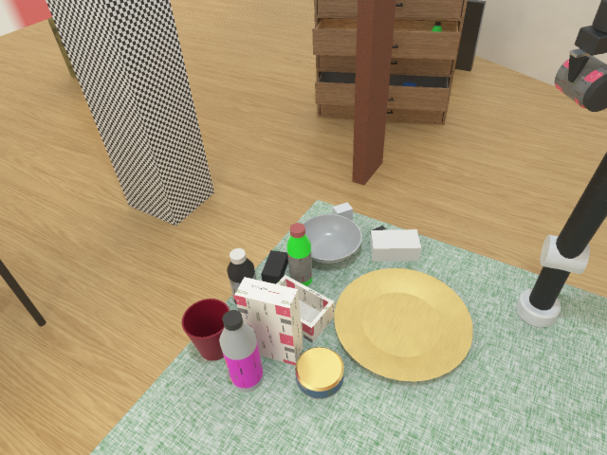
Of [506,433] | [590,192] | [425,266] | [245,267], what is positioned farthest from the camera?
[425,266]

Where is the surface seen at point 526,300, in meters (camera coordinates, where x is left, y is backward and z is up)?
(-0.428, -0.860, -0.141)

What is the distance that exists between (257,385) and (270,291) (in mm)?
184

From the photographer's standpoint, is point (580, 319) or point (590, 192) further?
point (580, 319)

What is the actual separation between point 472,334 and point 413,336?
107 millimetres

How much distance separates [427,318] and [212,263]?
1.238 m

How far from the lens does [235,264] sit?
855 mm

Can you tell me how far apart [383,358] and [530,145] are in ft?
6.992

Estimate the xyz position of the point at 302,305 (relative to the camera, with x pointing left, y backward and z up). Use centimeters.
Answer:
(0.3, -91.7, -16.0)

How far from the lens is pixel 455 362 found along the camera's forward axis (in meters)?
0.792

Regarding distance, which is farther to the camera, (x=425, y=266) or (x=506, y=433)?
(x=425, y=266)

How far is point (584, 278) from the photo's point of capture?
5.855 feet

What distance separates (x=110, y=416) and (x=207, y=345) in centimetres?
91.2

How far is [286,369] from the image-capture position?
2.680 ft

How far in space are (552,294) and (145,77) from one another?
1542 mm

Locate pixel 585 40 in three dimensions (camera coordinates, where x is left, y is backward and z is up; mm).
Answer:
(-497, -790, 330)

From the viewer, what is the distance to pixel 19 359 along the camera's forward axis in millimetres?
1635

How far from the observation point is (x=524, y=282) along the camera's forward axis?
0.938 m

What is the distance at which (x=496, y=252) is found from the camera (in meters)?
1.910

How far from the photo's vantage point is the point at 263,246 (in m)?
2.004

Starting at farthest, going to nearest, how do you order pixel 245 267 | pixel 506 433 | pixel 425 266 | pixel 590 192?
pixel 425 266 → pixel 245 267 → pixel 506 433 → pixel 590 192

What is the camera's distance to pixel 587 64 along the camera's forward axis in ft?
2.730

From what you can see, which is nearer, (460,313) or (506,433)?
(506,433)
